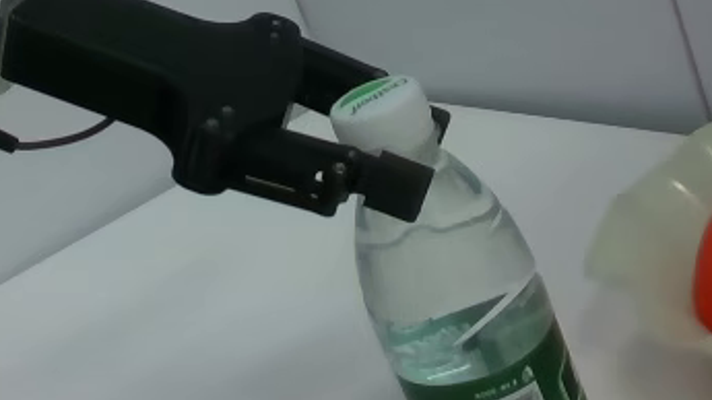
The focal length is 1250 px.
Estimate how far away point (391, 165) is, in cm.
39.6
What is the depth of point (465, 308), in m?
0.41
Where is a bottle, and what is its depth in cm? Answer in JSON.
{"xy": [457, 302], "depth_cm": 40.5}
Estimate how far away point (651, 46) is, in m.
0.74
